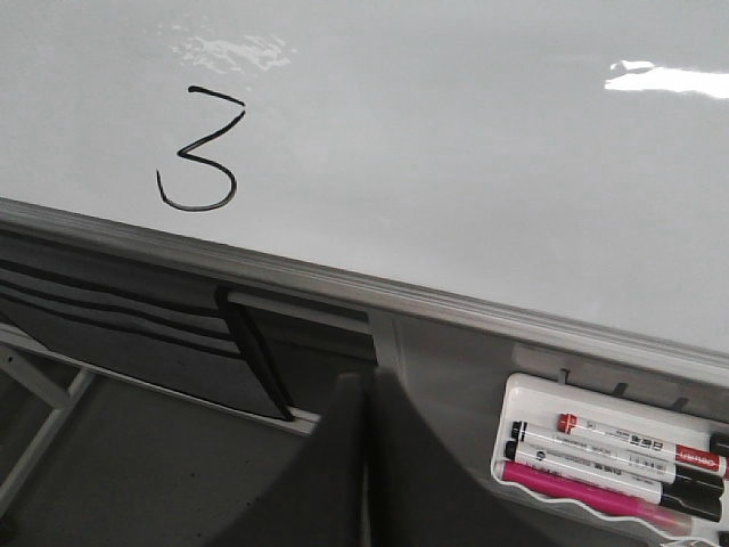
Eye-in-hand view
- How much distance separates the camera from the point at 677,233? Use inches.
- About 10.8 inches from the camera.
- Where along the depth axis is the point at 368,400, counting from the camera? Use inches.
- The depth is 3.9 inches.
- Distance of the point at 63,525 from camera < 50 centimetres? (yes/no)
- no
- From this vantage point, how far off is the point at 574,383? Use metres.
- 0.425 metres, roughly.
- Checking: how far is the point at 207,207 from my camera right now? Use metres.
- Looks like 0.361 metres.
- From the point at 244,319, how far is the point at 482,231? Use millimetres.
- The distance is about 289 millimetres.
